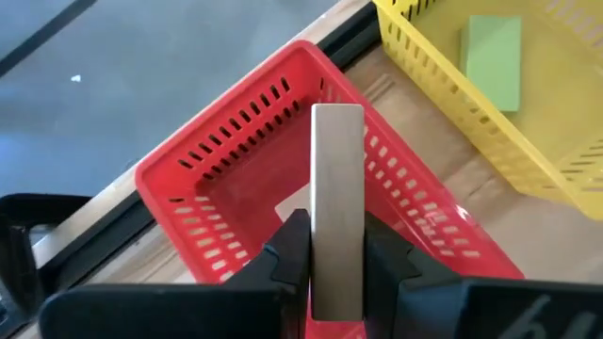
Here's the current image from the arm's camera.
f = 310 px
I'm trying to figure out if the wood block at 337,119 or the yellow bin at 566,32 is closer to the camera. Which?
wood block
